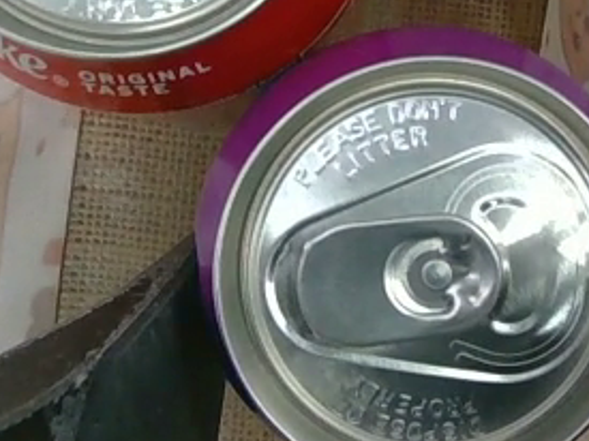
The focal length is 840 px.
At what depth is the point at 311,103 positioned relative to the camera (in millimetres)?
101

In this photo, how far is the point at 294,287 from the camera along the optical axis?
0.343 feet

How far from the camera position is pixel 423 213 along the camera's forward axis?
101 millimetres

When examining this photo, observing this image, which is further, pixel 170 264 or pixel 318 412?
pixel 170 264

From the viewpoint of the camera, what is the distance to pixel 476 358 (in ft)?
0.34

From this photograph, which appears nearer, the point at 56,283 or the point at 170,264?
the point at 170,264

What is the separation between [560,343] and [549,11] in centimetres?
11.7

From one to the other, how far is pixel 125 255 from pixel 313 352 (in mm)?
121

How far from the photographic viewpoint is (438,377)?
104 mm

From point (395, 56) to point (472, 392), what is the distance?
0.04 m

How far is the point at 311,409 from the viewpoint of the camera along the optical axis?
0.343 ft

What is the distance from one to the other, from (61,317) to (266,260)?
0.13 metres

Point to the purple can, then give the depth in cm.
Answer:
(433, 302), 10.2 cm

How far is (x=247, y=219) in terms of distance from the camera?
104mm

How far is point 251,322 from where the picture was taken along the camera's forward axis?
0.10 metres

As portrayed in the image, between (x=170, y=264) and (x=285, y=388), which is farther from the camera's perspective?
(x=170, y=264)

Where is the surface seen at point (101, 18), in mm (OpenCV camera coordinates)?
(-22, -24, 102)

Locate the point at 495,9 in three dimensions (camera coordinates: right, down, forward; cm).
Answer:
(5.1, -5.3, 20.3)
